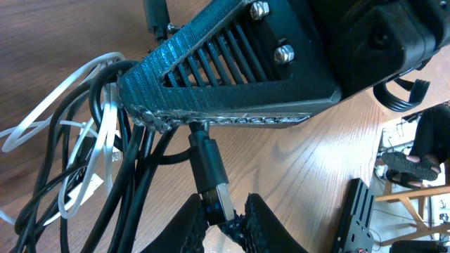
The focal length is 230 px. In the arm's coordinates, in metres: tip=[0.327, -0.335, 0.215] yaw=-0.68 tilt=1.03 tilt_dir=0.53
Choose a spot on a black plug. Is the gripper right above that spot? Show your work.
Black plug: pixel (209, 171)
Going straight down, the gripper lands at: (224, 207)
Gap right in the picture ≈ -0.012 m
Gap up in the picture ≈ 0.011 m
Picture right, in the arm's axes = (cos(yaw), sin(yaw)) = (cos(-0.68), sin(-0.68)) = (0.778, -0.629)
Picture up, in the arm's axes = (-sin(yaw), cos(yaw)) = (0.629, 0.778)
Move = gap right × picture right + gap up × picture up = -0.012 × (0.778, -0.629) + 0.011 × (0.629, 0.778) = (-0.002, 0.016) m
Goal = tip + move = (0.327, -0.335) + (-0.002, 0.016) = (0.325, -0.319) m
Distance to move = √((-0.002)² + 0.016²) = 0.016 m
Lined up (within 0.02 m)? 0.016 < 0.02, so yes
